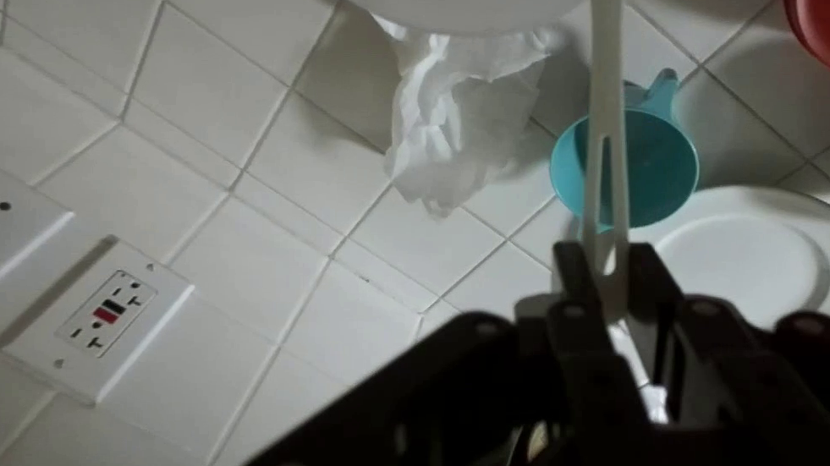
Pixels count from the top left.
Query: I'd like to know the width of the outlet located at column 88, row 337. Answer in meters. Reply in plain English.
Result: Side to side, the width of the outlet located at column 88, row 337 is about 0.071m.
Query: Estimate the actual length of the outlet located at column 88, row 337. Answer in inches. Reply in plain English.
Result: The physical length of the outlet located at column 88, row 337 comes to roughly 4.5in.
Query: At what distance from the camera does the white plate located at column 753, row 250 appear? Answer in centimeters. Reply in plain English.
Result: The distance between the lens and the white plate located at column 753, row 250 is 50.0cm.
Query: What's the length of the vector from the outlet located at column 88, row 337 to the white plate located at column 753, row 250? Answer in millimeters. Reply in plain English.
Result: The vector from the outlet located at column 88, row 337 to the white plate located at column 753, row 250 has a length of 505mm.
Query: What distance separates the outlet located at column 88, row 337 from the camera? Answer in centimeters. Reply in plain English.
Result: From the lens, the outlet located at column 88, row 337 is about 44.3cm away.
